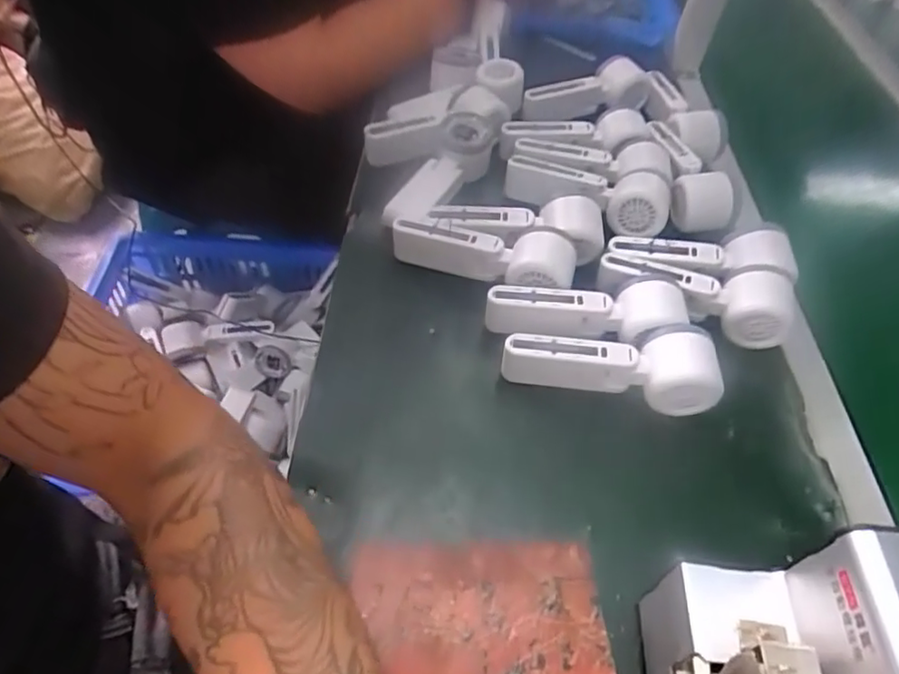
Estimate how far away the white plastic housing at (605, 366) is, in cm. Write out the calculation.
Opposite edges: (503, 377), (721, 369)
Actual size ≈ 17.0 cm
Apparent size = sqrt((721 - 503)^2 + (377 - 369)^2) = 218 px
Focal length ≈ 600 px
Depth = focal length * actual size / apparent size = 600 * 17.0 / 218 = 46.8 cm
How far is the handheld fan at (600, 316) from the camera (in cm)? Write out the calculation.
Opposite edges: (485, 318), (688, 310)
Actual size ≈ 17.1 cm
Apparent size = sqrt((688 - 485)^2 + (318 - 310)^2) = 203 px
Depth = focal length * actual size / apparent size = 600 * 17.1 / 203 = 50.5 cm
